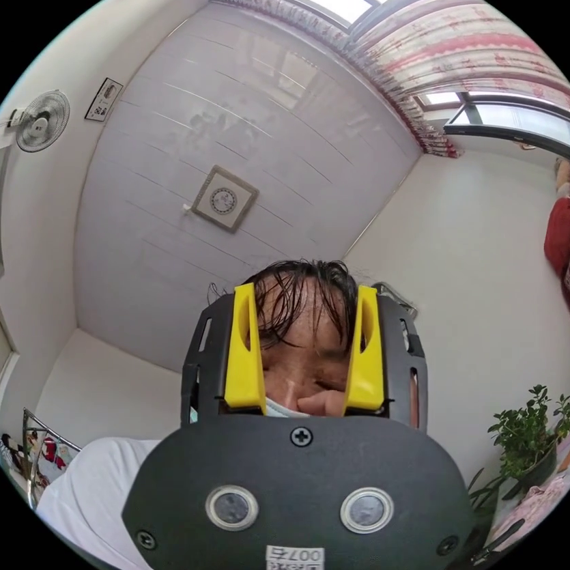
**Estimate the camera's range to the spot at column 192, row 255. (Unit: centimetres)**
212.0cm

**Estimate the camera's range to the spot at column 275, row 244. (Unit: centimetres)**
228.4cm

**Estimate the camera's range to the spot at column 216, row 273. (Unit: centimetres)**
231.7cm

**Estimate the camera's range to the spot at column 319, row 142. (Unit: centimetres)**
170.0cm

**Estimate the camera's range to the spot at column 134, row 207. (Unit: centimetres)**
165.2cm

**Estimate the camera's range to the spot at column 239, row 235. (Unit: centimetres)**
213.2cm

